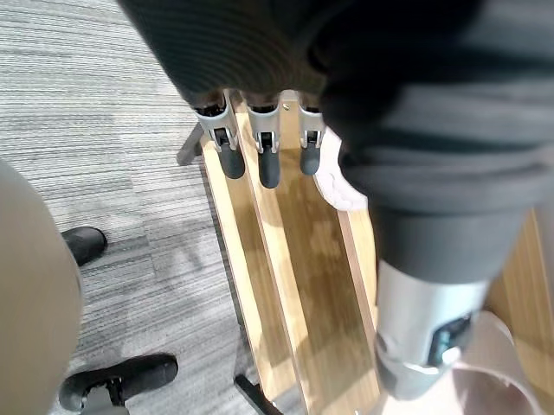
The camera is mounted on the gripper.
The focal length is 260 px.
Point <9, 149> is at a depth of 0.42 m.
A string stretched from point <9, 149> to point <148, 60> would measure 0.30 m.
The depth of point <120, 114> is 0.50 m.
Point <106, 36> lies at roughly 0.51 m from the camera.
Comparing how far point <251, 74> and point <171, 321> are from the camera, the farther is point <171, 321>.
Point <152, 232> sits 0.51 m from the camera.
The distance from the camera to point <148, 60> is 0.54 m.
The direct distance between point <171, 321> and point <251, 74> works out to 0.55 m.
